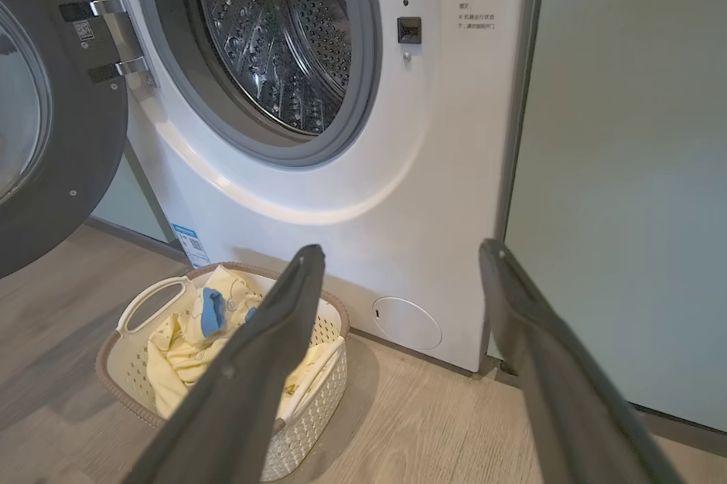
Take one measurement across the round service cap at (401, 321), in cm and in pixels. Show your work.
Physical size ≈ 11.1 cm
Opposite edges: (372, 310), (441, 337)
Size in pixels = sqrt((441 - 372)^2 + (337 - 310)^2) = 74 px
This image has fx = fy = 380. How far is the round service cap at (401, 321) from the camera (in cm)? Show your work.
Distance = focal length * physical size / size in pixels = 380 * 11.1 / 74 = 57.0 cm
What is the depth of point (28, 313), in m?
0.743
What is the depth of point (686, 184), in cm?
29.6
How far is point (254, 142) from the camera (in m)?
0.512
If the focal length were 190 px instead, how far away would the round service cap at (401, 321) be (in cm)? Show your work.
Distance = focal length * physical size / size in pixels = 190 * 11.1 / 74 = 28.5 cm
